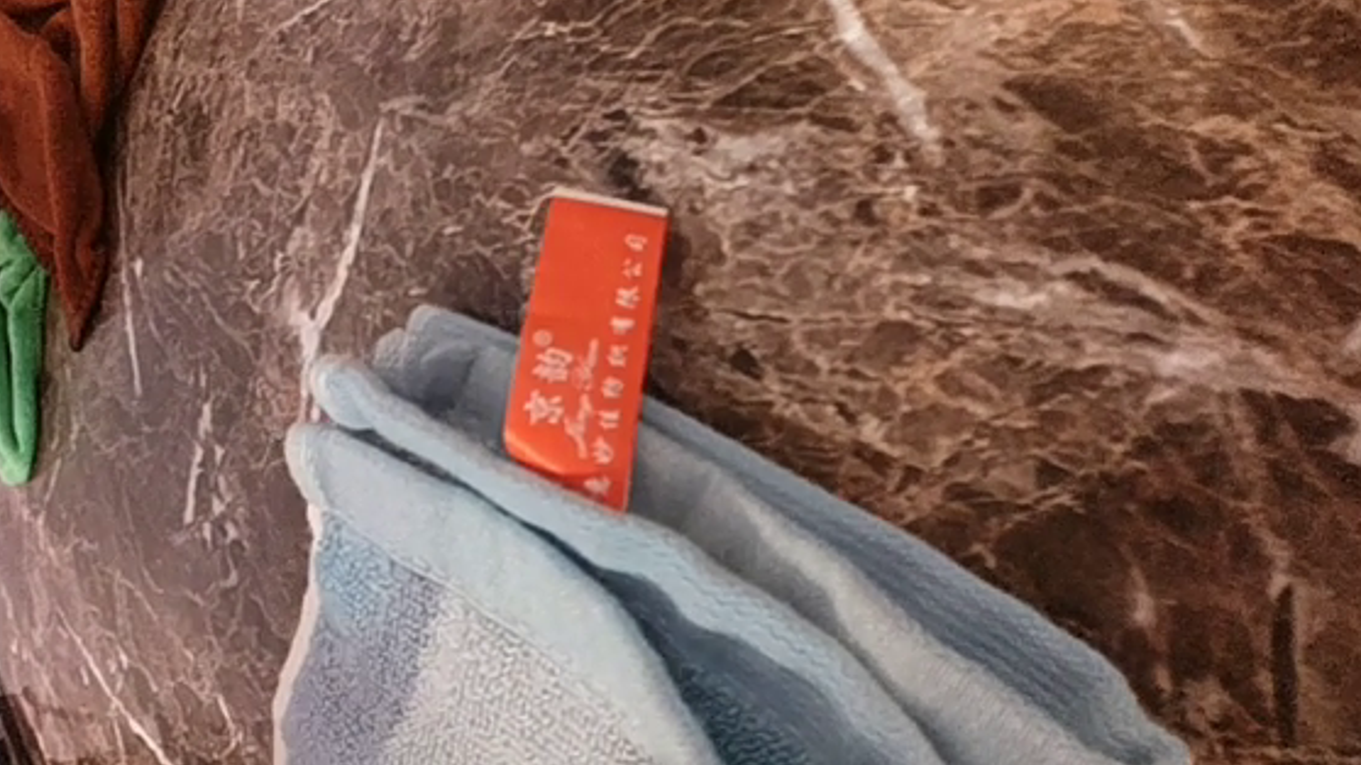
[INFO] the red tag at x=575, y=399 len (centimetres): 3.7
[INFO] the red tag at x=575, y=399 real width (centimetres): 1.5
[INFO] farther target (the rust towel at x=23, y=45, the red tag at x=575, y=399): rust towel
